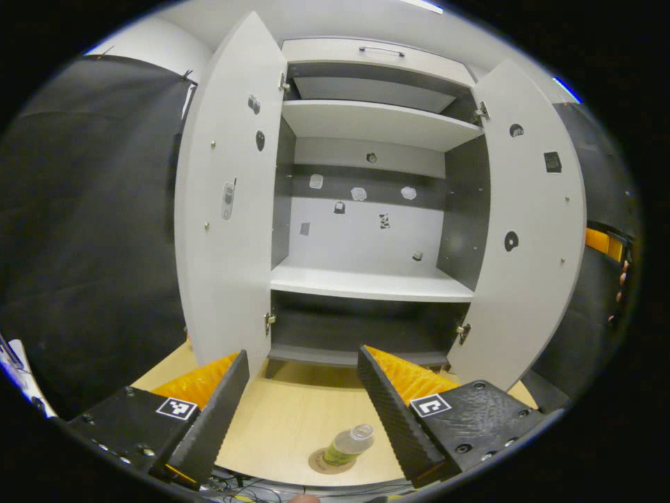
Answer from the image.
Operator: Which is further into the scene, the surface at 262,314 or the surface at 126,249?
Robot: the surface at 126,249
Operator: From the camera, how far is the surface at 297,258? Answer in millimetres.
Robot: roughly 684 mm
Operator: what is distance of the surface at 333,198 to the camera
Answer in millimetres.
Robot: roughly 643 mm
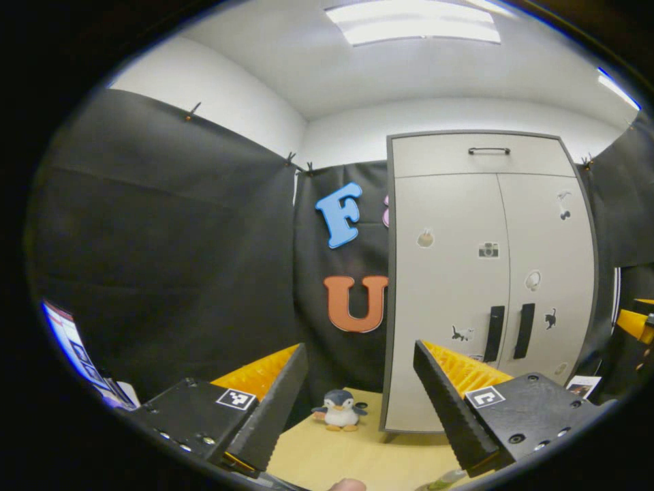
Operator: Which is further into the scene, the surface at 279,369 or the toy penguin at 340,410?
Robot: the toy penguin at 340,410
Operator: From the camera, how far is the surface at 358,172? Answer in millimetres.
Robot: roughly 1067 mm
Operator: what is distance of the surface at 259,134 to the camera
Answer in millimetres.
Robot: roughly 1555 mm
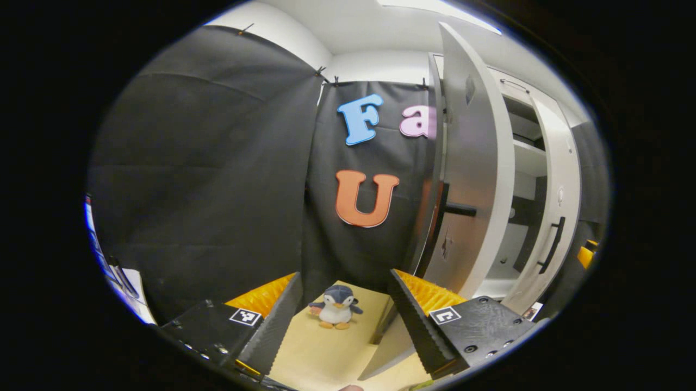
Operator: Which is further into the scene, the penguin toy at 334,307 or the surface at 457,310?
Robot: the penguin toy at 334,307
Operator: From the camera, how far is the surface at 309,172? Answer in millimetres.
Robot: roughly 859 mm
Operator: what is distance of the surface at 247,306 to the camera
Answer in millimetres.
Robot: roughly 75 mm
